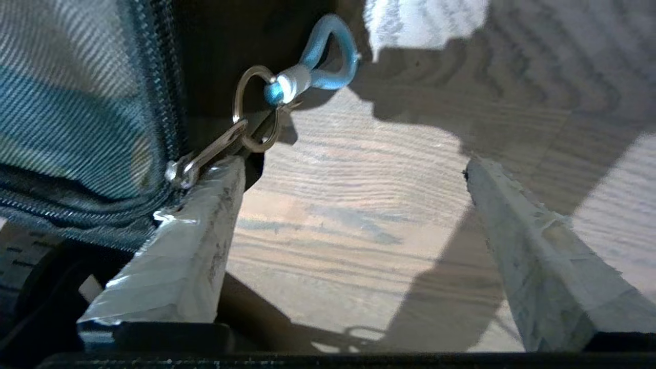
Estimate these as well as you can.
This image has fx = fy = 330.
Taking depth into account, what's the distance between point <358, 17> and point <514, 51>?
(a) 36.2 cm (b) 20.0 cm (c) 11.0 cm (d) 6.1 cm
c
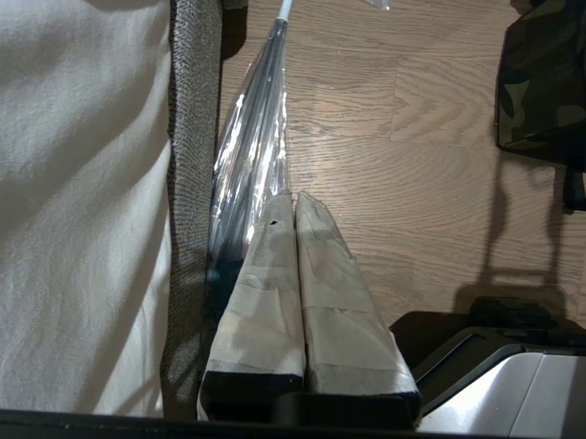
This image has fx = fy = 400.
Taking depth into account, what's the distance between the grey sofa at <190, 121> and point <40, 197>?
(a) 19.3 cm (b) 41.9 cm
a
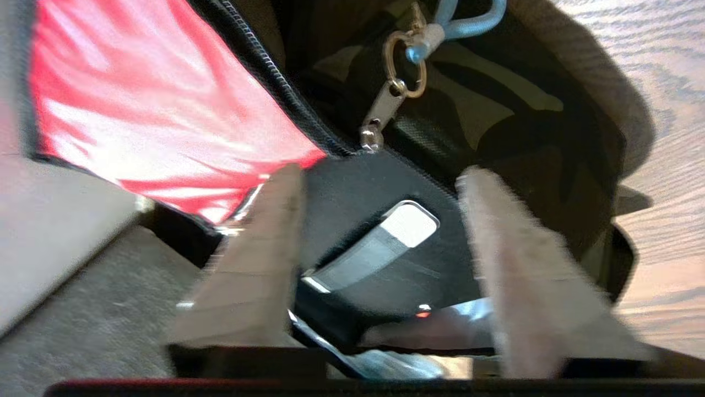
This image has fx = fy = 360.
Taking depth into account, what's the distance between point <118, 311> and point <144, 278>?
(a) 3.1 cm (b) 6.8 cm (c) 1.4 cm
b
